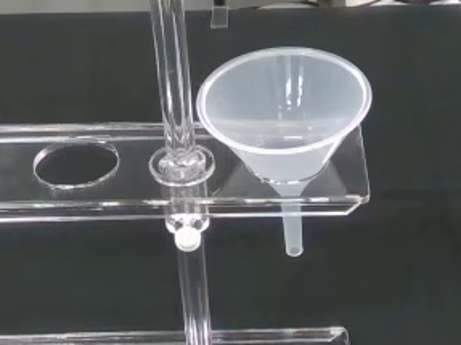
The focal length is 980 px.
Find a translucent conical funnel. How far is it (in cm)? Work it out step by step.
Location: (285, 116)
Opposite edges: (196, 100), (330, 163)
Apparent size = √((330 − 196)² + (163 − 100)²) = 148 px
Physical size ≈ 7.5 cm
Depth = focal length × physical size ÷ apparent size = 980 × 7.5 ÷ 148 = 49.7 cm
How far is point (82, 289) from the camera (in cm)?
71.7
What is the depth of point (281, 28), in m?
1.019
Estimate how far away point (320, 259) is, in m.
0.744
